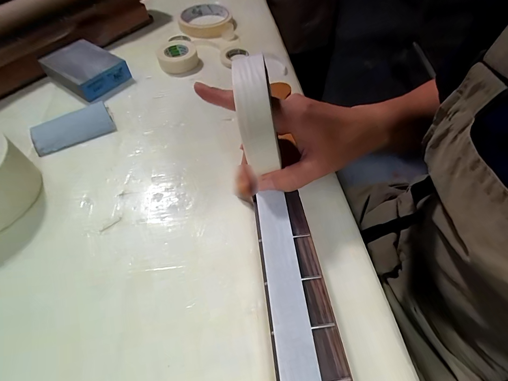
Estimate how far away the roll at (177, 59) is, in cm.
40.1
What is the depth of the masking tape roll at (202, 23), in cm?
45.7
